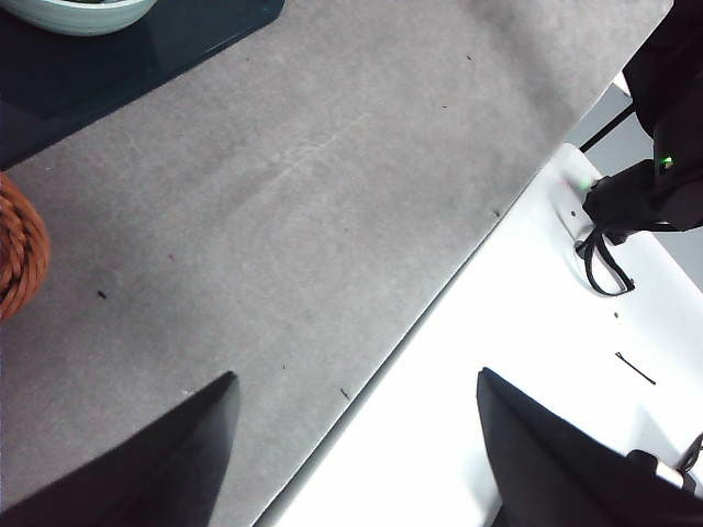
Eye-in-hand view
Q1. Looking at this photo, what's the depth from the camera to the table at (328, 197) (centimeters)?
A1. Approximately 36.6 centimeters.

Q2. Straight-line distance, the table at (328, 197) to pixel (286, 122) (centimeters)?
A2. Roughly 6.3 centimeters.

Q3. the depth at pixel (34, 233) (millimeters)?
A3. About 216 millimeters.

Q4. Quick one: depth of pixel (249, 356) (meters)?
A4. 0.306 meters, roughly.

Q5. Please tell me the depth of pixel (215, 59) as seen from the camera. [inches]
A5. Somewhere near 14.0 inches.

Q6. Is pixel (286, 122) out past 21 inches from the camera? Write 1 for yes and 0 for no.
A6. 0

